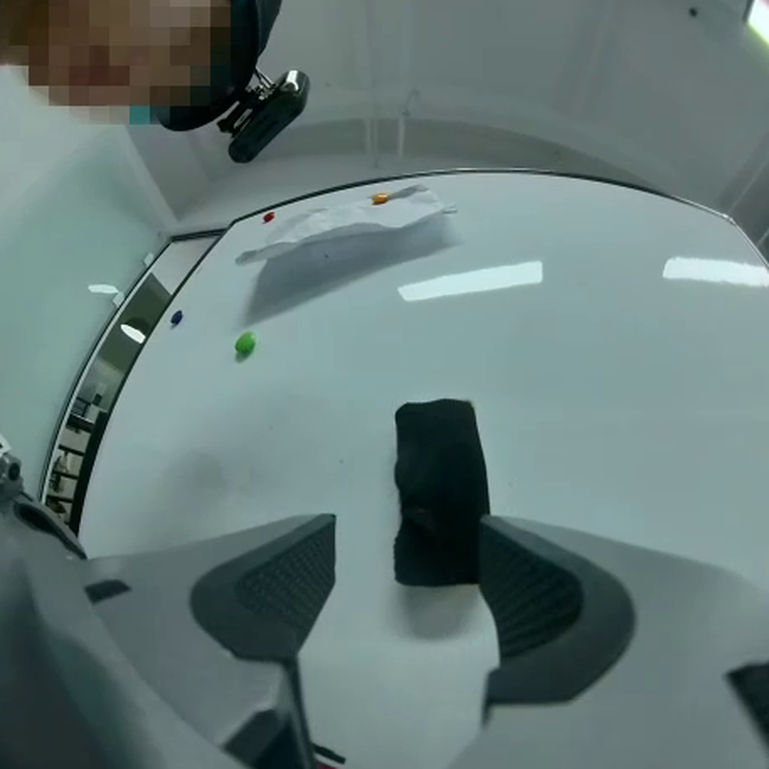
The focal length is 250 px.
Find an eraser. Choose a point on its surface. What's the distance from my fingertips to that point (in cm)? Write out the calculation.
Where the fingertips would meet: pixel (385, 510), depth ≈ 10.7 cm
Eraser: pixel (436, 487), depth ≈ 13.8 cm
Ahead = object depth − fingertip depth = 13.8 − 10.7 = 3.1 cm
Right of the fingertips ≈ 2.7 cm
Down from the fingertips ≈ 0.1 cm
Distance = √(ahead² + right² + down²) = √(3.1² + 2.7² + 0.1²) = 4.1 cm
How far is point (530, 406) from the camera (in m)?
0.182
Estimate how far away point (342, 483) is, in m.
0.188
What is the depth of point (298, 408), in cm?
22.9
